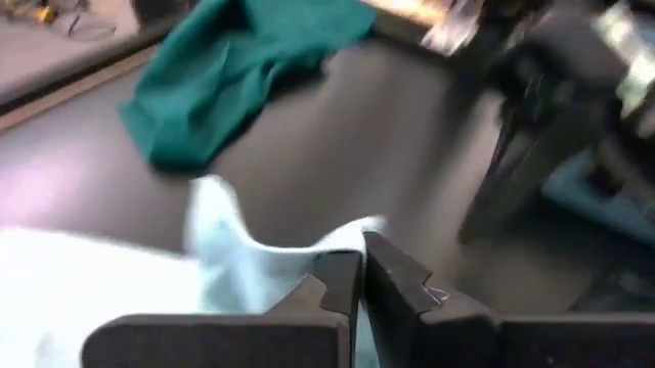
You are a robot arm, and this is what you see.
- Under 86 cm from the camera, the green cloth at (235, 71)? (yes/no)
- yes
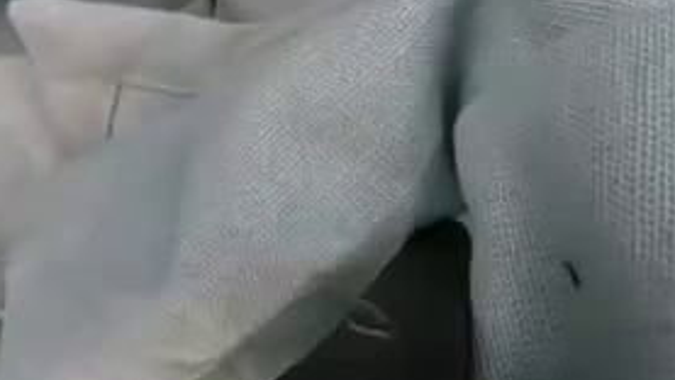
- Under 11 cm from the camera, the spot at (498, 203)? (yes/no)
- yes
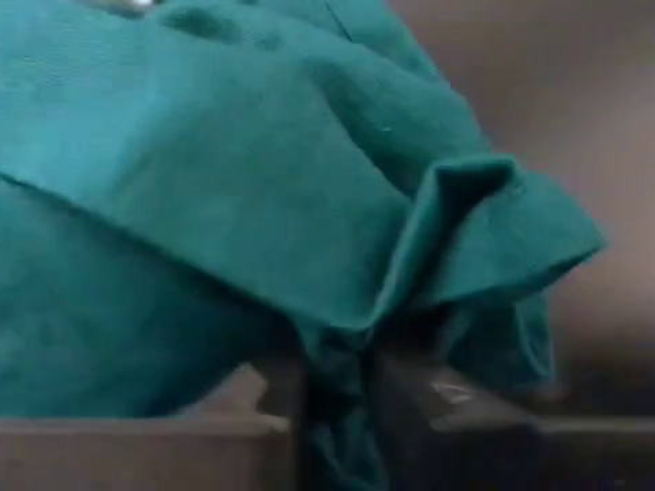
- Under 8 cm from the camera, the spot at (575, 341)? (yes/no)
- no
